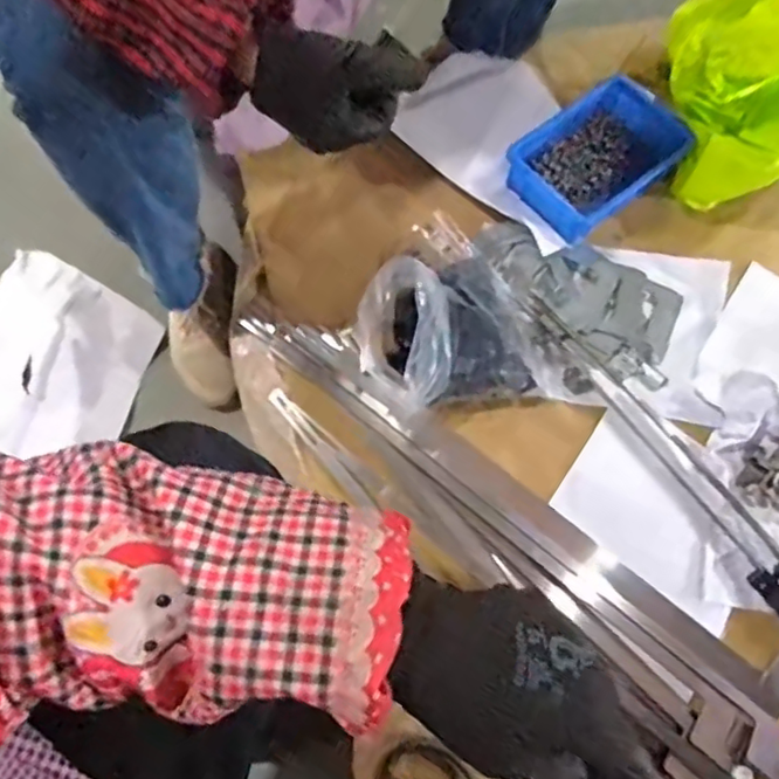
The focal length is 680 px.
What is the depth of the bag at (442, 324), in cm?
73.1
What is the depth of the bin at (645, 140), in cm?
84.0
